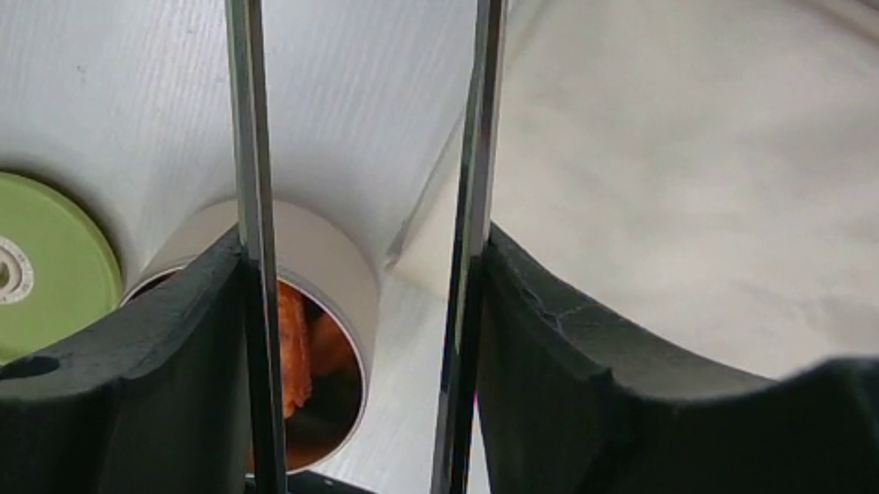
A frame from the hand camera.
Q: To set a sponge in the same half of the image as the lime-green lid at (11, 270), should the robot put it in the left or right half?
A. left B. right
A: A
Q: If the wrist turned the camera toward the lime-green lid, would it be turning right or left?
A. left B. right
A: A
